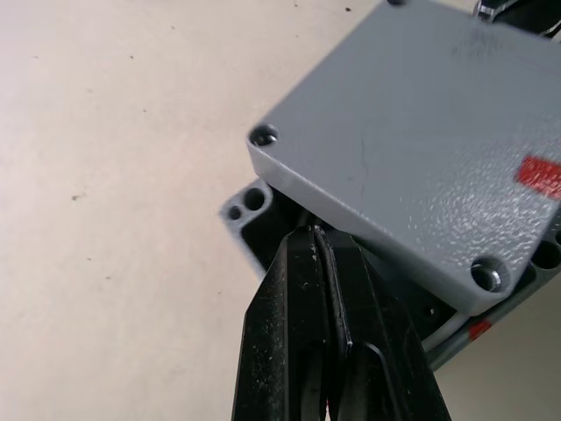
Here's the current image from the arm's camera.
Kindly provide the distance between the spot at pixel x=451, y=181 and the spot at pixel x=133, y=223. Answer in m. approximately 0.13 m
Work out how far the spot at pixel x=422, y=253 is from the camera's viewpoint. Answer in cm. approximately 7 cm
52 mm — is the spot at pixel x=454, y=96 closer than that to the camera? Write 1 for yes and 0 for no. 0
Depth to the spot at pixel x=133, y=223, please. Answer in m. approximately 0.15 m
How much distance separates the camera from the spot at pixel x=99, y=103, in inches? approximately 7 in
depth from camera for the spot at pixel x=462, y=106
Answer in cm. approximately 9 cm
